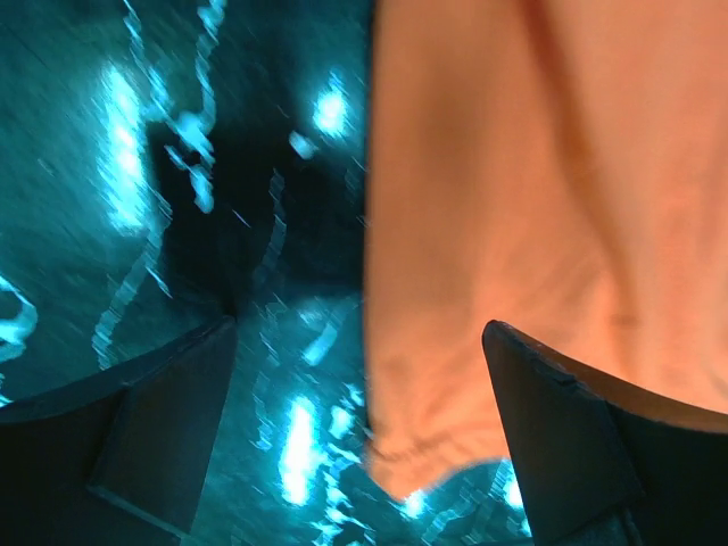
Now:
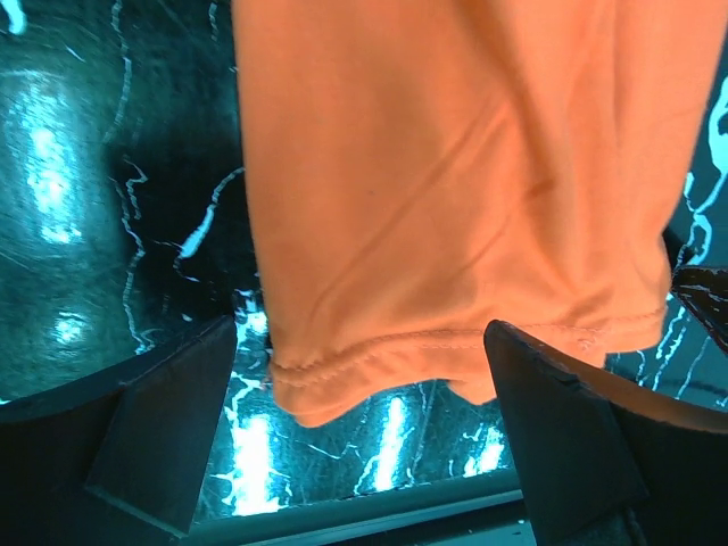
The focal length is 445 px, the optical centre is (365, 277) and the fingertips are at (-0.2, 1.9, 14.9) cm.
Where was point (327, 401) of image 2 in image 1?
[414, 480]
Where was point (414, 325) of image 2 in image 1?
[495, 419]
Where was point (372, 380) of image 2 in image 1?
[453, 461]
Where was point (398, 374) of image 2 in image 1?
[477, 457]
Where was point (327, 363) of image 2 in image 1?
[418, 451]
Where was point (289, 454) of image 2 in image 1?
[375, 512]
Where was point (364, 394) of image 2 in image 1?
[444, 472]
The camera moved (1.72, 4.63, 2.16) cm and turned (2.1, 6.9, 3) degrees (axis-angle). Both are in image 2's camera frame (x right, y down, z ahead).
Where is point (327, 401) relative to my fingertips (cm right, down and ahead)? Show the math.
Same point in image 1: (414, 480)
Lens distortion: small
Corrected for the turn = (414, 480) rotated by (-2.1, -6.9, -3) degrees = (372, 497)
Parallax in y = 497 − 401 = 96 px
Pixels from centre = 497 − 277 = 220 px
Depth = (focal length × move down − pixels from centre × move ahead) ÷ parallax = (445 × 4.63 − 220 × 2.16) ÷ 96 = (2060.35 − 475.2) ÷ 96 = 1585.15 ÷ 96 = 16.5 cm
Right of the camera = (x − centre x) × depth ÷ focal length = (327 − 365) × 16.5 ÷ 445 = -1.4 cm
Down from the camera = (y − centre y) × depth ÷ focal length = (401 − 277) × 16.5 ÷ 445 = 4.6 cm
Offset = (right, down, depth) − fingertips = (-1.4, 4.6, 16.5) − (-0.2, 1.9, 14.9) = (-1.2, 2.7, 1.6) cm
Between the fingers? no
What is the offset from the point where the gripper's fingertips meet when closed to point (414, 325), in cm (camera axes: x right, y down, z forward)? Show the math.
Same point in image 1: (495, 419)
Lens distortion: small
Corrected for the turn = (495, 419) rotated by (-2.1, -6.9, -3) degrees = (447, 427)
Parallax in y = 427 − 325 = 102 px
Pixels from centre = 427 − 277 = 150 px
Depth = (focal length × move down − pixels from centre × move ahead) ÷ parallax = (445 × 4.63 − 150 × 2.16) ÷ 102 = (2060.35 − 324) ÷ 102 = 1736.35 ÷ 102 = 17.0 cm
Right of the camera = (x − centre x) × depth ÷ focal length = (414 − 365) × 17.0 ÷ 445 = 1.9 cm
Down from the camera = (y − centre y) × depth ÷ focal length = (325 − 277) × 17.0 ÷ 445 = 1.8 cm
Offset = (right, down, depth) − fingertips = (1.9, 1.8, 17.0) − (-0.2, 1.9, 14.9) = (2.1, -0.1, 2.1) cm
Between the fingers? maybe
